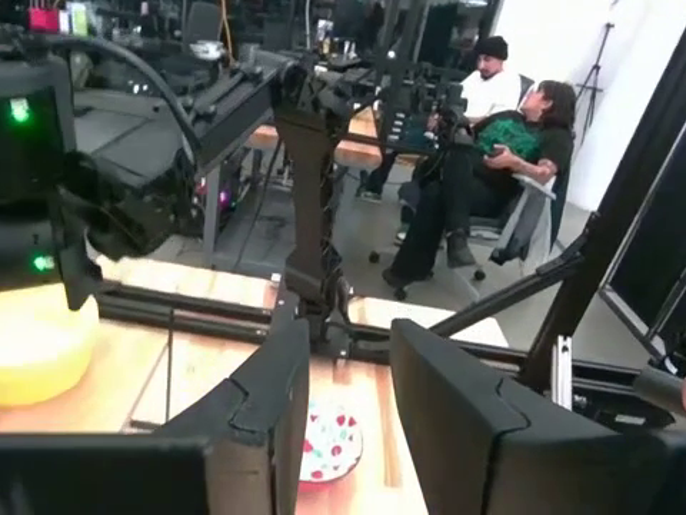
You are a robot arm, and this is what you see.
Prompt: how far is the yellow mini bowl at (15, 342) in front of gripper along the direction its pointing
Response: 22.0 cm

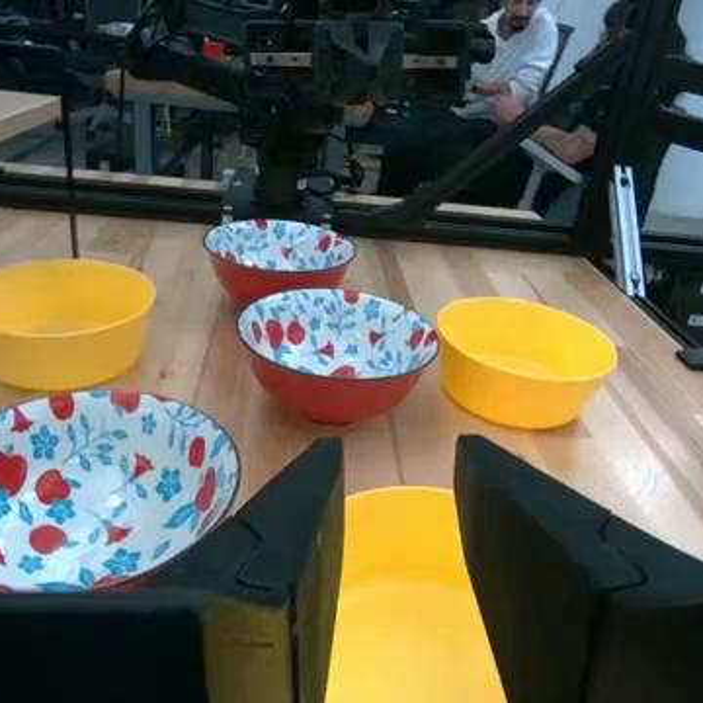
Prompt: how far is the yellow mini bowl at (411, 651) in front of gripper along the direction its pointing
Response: 10.1 cm

